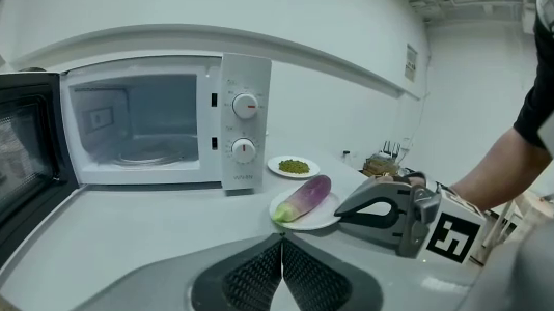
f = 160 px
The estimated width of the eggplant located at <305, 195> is 0.041 meters.
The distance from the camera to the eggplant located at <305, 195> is 0.248 meters.
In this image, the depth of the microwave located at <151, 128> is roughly 0.439 meters.
